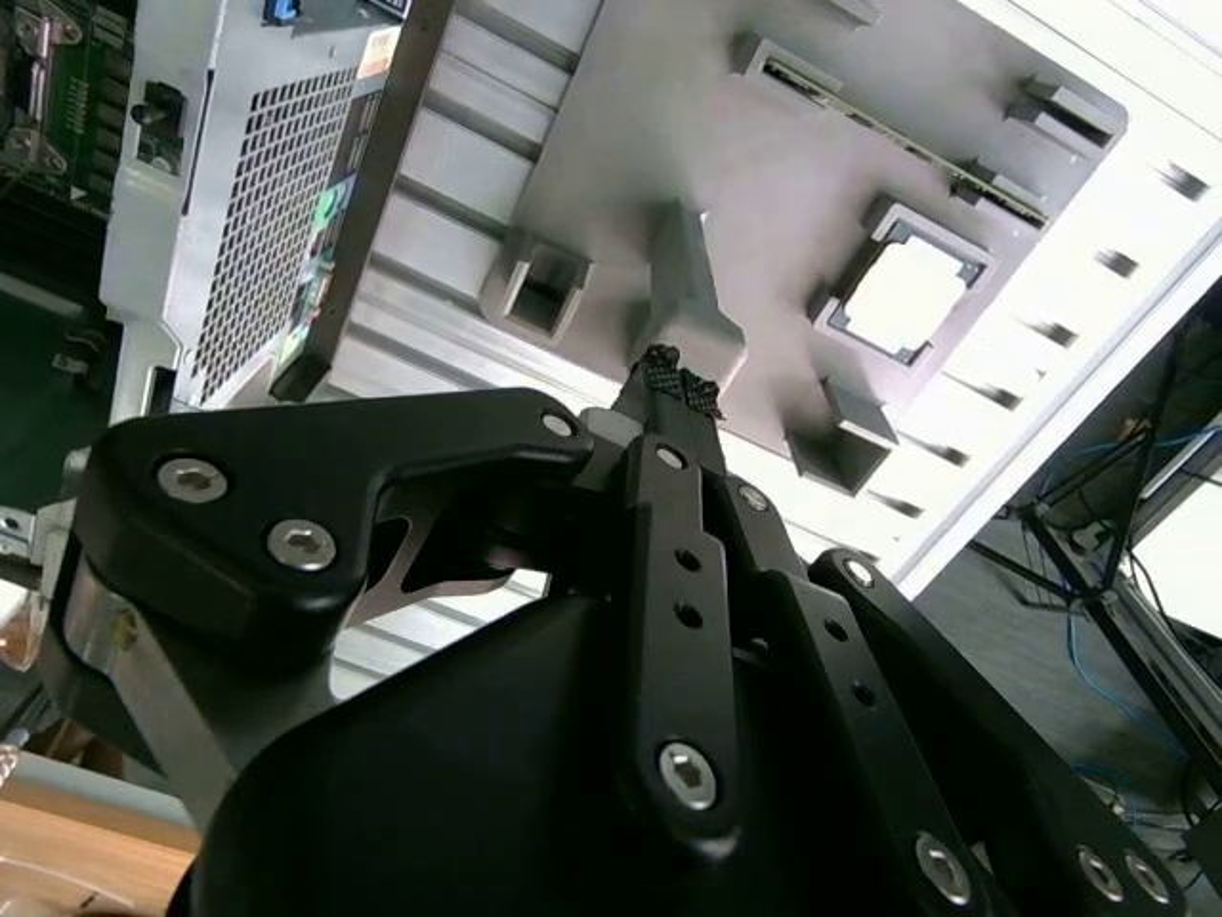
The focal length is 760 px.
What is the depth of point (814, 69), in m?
0.288
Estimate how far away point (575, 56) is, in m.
0.314
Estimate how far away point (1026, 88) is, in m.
0.307
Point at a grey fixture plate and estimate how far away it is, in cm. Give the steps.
Location: (659, 125)
Edge pixels: (568, 93), (999, 286)
Apparent span = √((999 - 568)² + (286 - 93)²) = 472 px
Real span ≈ 21.5 cm
Depth = focal length · real span / apparent span = 760 · 21.5 / 472 = 34.6 cm
